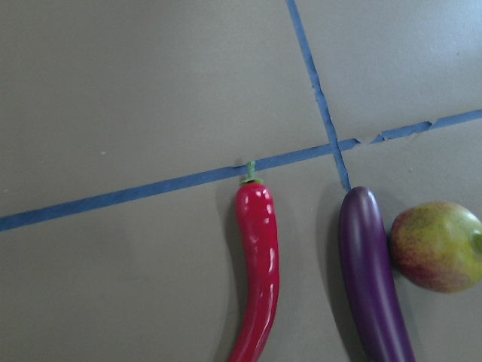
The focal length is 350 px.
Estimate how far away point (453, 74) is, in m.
0.408
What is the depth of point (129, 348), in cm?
26.4
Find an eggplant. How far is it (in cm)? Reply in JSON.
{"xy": [364, 248], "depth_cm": 29.6}
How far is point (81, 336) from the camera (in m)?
0.257
